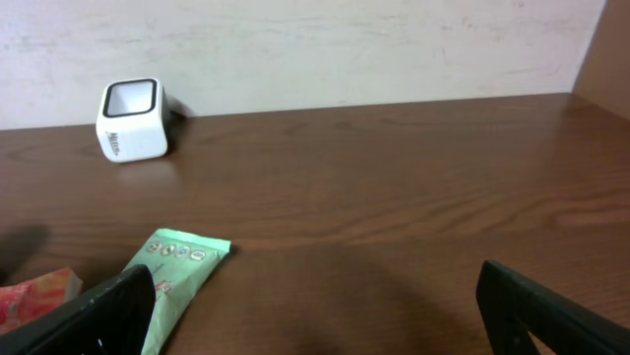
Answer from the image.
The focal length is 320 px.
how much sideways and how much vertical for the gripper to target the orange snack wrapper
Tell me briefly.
Roughly 213 mm to the left and 112 mm down.
